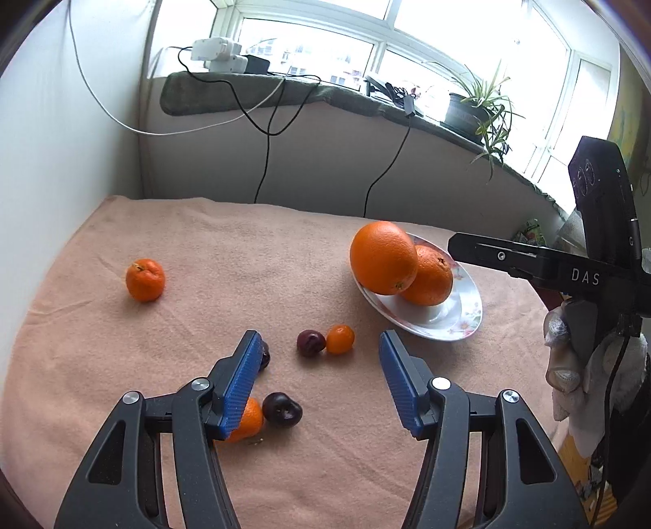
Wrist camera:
Input: Tell me how far into the scene the spot at x=214, y=321 sits, measured from the camera. Report lengths in cm.
Output: 20.9 centimeters
Input: how far away is the spot at x=325, y=147 from the spot at x=227, y=399
Report lengths in cm.
Output: 47.2 centimeters
Input: Tell me if the spot at x=227, y=399 is nearer to the camera than 10 centimeters.
Output: yes
